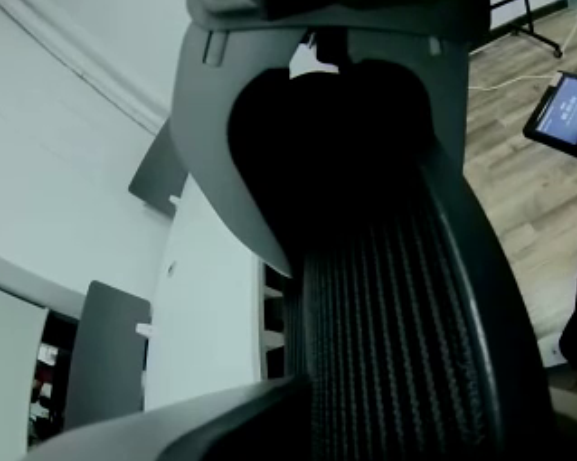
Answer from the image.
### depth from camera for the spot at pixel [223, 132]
12.0 centimetres.

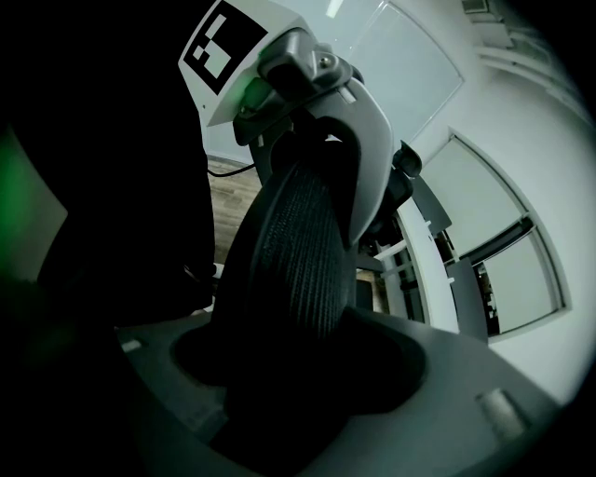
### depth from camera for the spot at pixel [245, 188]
153.5 centimetres.

